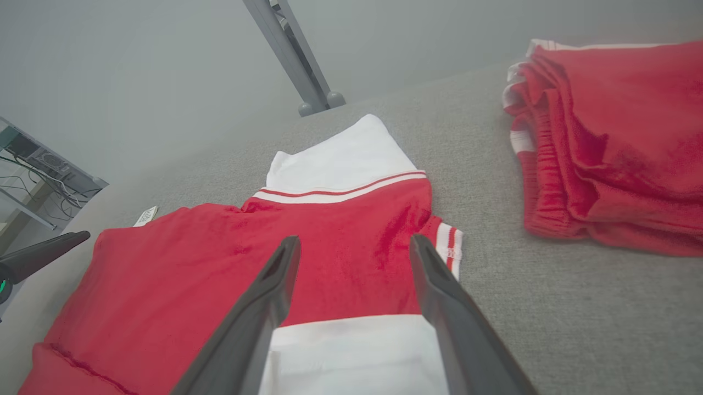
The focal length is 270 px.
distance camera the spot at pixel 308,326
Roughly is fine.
16 cm.

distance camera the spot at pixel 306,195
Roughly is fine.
24 cm.

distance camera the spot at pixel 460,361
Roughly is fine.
6 cm.

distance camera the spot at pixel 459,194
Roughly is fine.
18 cm.

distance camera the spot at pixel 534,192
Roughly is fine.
15 cm.

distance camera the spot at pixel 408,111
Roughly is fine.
27 cm.

